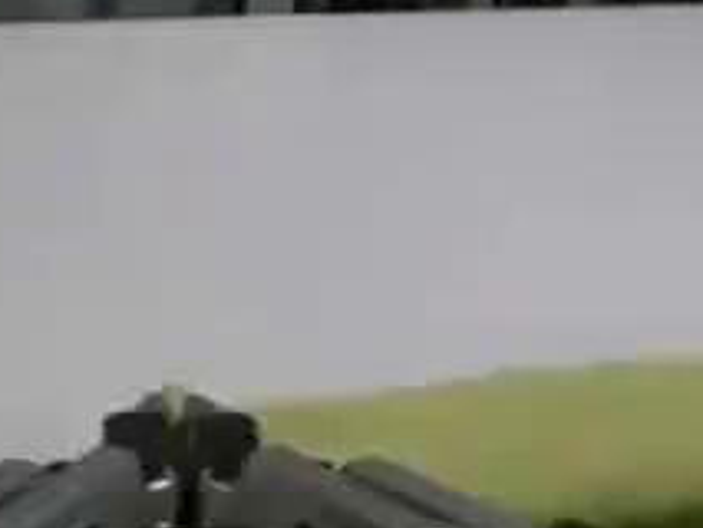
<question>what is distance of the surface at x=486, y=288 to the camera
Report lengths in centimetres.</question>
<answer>Roughly 39.3 centimetres from the viewpoint.</answer>
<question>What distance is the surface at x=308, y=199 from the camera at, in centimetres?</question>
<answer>42.9 centimetres, roughly.</answer>
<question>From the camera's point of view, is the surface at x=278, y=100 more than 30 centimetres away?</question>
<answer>yes</answer>
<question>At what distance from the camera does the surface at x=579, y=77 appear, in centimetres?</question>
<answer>58.8 centimetres.</answer>
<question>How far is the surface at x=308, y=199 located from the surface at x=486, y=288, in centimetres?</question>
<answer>roughly 7.8 centimetres</answer>
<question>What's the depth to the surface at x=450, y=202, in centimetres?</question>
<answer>The depth is 44.5 centimetres.</answer>
